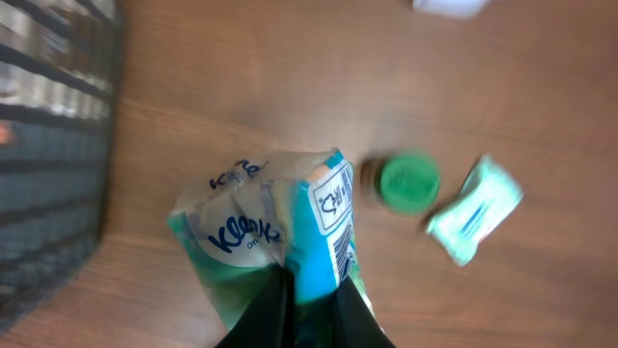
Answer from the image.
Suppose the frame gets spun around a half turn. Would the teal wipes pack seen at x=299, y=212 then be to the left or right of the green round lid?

right

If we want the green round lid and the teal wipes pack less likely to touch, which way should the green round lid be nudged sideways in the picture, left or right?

right

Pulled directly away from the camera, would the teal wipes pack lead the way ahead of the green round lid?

no

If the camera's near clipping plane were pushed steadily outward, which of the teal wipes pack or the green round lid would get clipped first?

the teal wipes pack

